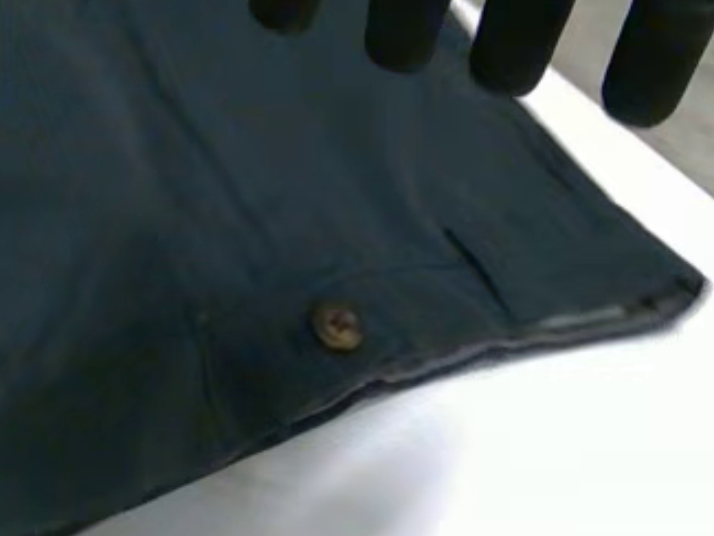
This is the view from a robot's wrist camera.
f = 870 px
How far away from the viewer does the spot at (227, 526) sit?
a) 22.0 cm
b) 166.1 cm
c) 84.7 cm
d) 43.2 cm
a
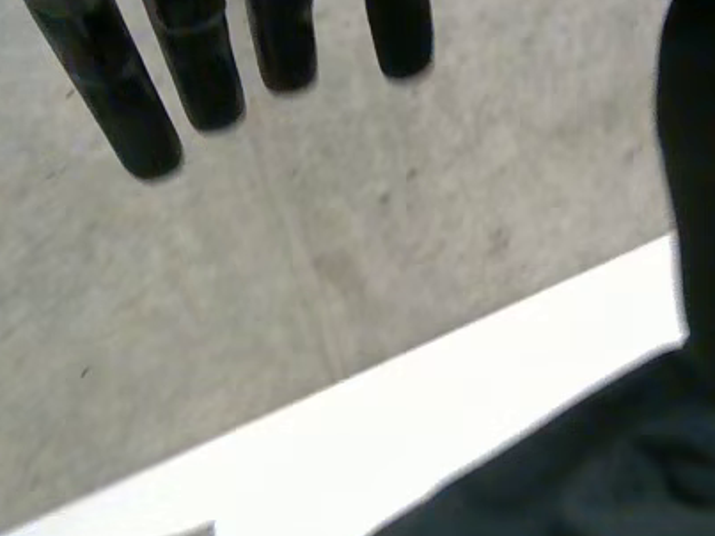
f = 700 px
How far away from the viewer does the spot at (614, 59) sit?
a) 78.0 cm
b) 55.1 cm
a
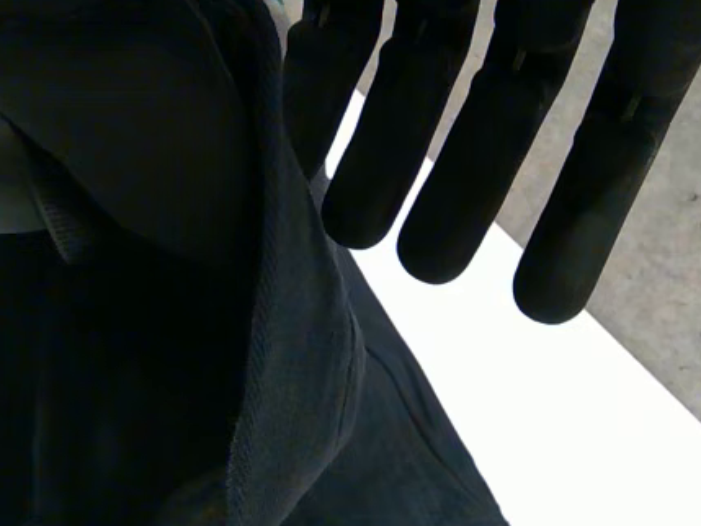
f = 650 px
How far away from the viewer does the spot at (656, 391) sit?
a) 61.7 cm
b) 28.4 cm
a
